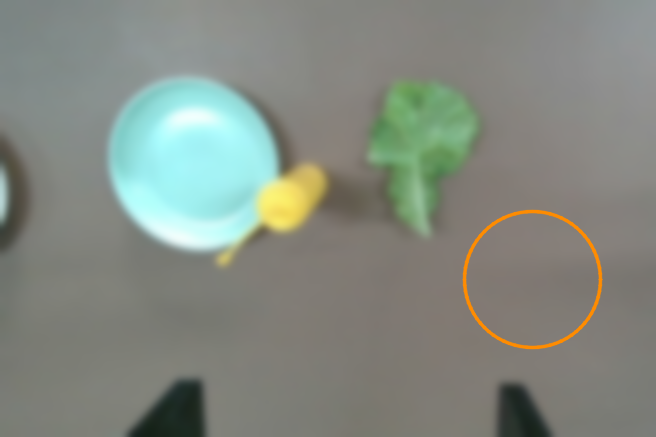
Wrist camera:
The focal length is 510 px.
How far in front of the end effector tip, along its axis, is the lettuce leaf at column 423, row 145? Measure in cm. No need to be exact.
around 42 centimetres
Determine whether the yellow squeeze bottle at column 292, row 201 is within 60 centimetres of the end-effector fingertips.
yes
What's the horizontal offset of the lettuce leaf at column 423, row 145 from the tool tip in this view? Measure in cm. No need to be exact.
5 centimetres to the right
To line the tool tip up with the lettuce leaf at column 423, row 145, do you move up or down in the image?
up
